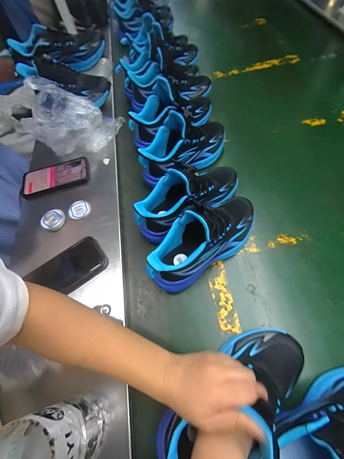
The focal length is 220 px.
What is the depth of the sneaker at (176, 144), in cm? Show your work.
Opposite edges: (138, 158), (223, 127)
Actual size across the view ≈ 20.2 cm
Apparent size = √((223 − 138)² + (158 − 127)²) = 90 px
Distance = focal length × actual size / apparent size = 220 × 20.2 / 90 = 49.4 cm
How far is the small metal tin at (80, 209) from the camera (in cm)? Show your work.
Opposite edges: (68, 210), (91, 210)
Actual size across the view ≈ 5.1 cm
Apparent size = 91 − 68 = 23 px
Distance = focal length × actual size / apparent size = 220 × 5.1 / 23 = 48.8 cm
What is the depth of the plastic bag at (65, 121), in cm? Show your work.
Opposite edges: (24, 81), (118, 132)
Actual size across the view ≈ 26.7 cm
Apparent size = √((118 − 24)² + (132 − 81)²) = 107 px
Distance = focal length × actual size / apparent size = 220 × 26.7 / 107 = 54.9 cm
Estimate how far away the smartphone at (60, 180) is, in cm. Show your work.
Opposite edges: (21, 187), (89, 169)
Actual size across the view ≈ 17.4 cm
Apparent size = √((89 − 21)² + (187 − 169)²) = 70 px
Distance = focal length × actual size / apparent size = 220 × 17.4 / 70 = 54.7 cm
